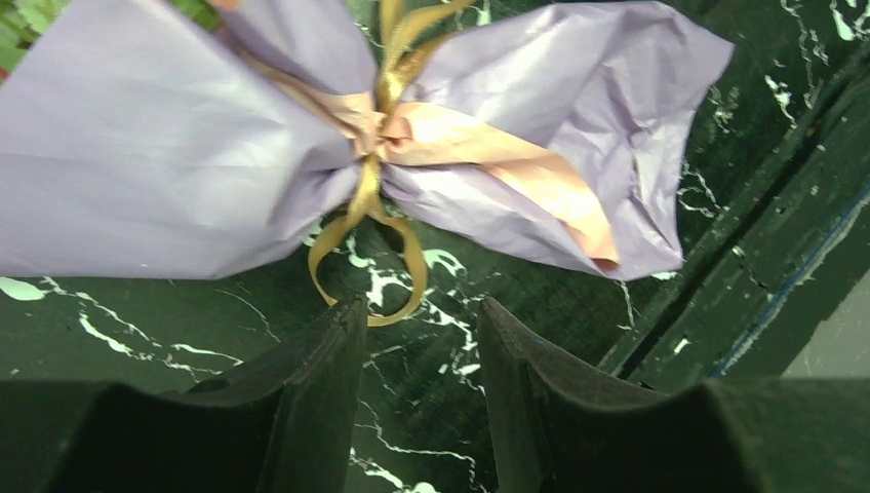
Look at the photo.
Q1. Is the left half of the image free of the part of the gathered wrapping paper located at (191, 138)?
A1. no

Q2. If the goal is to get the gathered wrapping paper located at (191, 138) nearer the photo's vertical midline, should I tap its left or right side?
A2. left

